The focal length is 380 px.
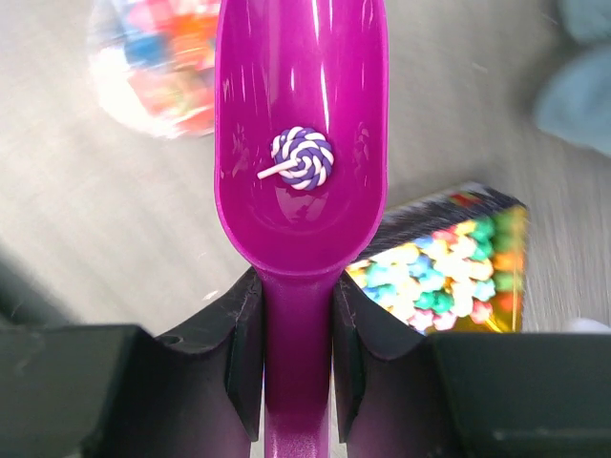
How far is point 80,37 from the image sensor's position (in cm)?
21.7

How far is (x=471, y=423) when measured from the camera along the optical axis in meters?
0.030

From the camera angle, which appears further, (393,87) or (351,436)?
(393,87)

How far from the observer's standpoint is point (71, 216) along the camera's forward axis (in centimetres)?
25.8

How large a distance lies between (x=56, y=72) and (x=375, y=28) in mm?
201

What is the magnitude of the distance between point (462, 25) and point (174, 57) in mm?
205

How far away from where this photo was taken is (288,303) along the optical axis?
0.118m

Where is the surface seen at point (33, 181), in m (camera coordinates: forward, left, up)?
(0.243, 0.179, 0.031)

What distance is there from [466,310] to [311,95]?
1.015ft

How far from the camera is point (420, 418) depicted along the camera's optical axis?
4.1cm

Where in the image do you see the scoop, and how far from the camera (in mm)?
(301, 95), 134 mm

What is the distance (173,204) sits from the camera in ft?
0.893

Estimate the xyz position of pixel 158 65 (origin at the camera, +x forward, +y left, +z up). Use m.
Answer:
(0.195, 0.078, 0.086)

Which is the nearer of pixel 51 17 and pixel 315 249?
pixel 315 249

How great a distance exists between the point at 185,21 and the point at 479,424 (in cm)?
21.7

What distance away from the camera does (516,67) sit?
0.293 metres

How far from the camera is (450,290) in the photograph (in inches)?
14.14

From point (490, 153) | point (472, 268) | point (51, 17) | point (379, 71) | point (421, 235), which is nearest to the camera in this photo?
point (379, 71)
